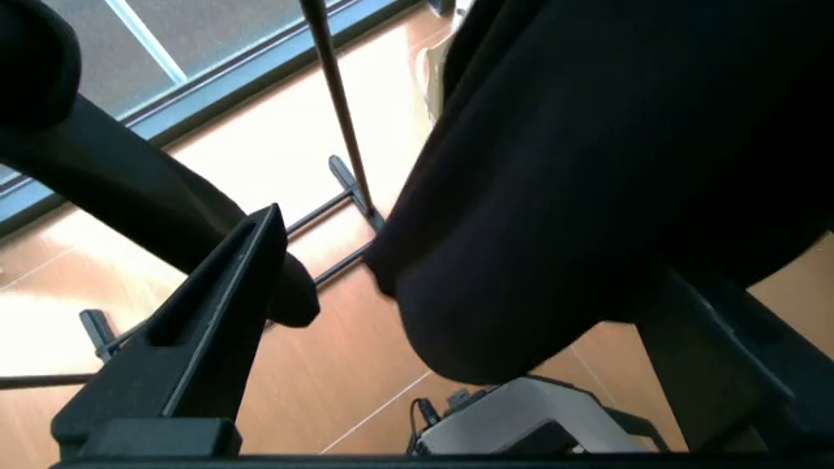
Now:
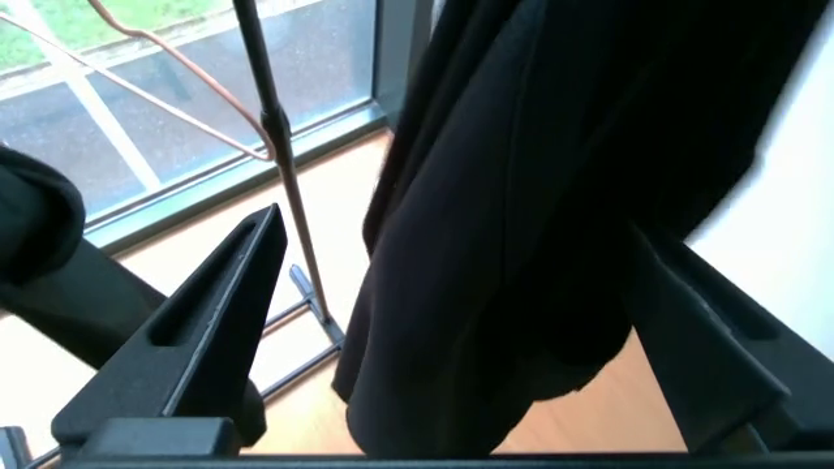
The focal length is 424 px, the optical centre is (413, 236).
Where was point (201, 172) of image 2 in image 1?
[230, 60]
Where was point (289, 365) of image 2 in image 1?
[335, 257]
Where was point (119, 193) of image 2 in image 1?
[148, 87]
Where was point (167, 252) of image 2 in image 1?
[205, 147]
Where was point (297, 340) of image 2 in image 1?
[340, 234]
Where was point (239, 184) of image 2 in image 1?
[270, 72]
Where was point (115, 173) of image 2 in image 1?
[140, 63]
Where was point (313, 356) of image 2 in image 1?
[356, 249]
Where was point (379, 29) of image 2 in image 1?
out of view
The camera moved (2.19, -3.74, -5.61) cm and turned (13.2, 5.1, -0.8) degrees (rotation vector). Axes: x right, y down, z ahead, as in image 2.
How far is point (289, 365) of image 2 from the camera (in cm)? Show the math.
In image 1: (335, 257)
Lens distortion: small
Without the rotation = (335, 257) rotated by (-13.2, -5.1, 0.8) degrees = (290, 358)
Shift in y = 358 - 365 = -7 px, too small to triangulate
Depth by eye ≈ 113.9 cm
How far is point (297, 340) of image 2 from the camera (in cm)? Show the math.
In image 1: (340, 234)
Lens distortion: small
Without the rotation = (340, 234) rotated by (-13.2, -5.1, 0.8) degrees = (297, 333)
Shift in y = 333 - 340 = -7 px, too small to triangulate
Depth by eye ≈ 117.2 cm
